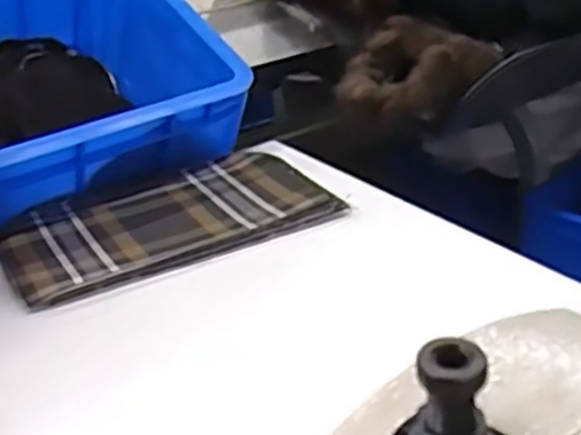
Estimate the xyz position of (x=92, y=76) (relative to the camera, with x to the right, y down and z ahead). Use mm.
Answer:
(-235, -167, 932)

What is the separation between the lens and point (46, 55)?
918mm

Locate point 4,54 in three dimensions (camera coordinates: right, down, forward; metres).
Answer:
(-0.332, -0.189, 0.912)

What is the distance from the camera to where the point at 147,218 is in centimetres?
65.2

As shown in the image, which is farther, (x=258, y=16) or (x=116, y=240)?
(x=258, y=16)

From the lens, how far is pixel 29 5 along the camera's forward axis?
3.029 feet

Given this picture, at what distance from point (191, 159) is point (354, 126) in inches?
11.83

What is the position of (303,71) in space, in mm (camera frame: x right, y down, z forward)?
(18, -212, 1146)

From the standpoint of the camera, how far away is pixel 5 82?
86.7 cm

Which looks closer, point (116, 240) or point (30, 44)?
point (116, 240)

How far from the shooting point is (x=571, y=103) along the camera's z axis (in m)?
1.512

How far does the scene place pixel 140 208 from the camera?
67.1cm

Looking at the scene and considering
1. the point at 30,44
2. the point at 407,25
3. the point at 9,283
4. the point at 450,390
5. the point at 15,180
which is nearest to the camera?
the point at 450,390

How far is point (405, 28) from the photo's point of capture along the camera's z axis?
1.092 m

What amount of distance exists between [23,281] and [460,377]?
1.671 ft

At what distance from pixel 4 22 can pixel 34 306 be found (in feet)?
1.617

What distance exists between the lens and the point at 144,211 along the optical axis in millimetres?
660

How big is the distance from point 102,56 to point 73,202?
0.369m

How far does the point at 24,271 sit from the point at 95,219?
0.297ft

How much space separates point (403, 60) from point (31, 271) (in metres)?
0.653

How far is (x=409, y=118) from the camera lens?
101.2 cm

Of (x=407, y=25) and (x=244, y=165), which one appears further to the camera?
(x=407, y=25)

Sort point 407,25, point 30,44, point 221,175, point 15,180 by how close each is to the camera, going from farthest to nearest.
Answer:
point 407,25 > point 30,44 > point 221,175 > point 15,180
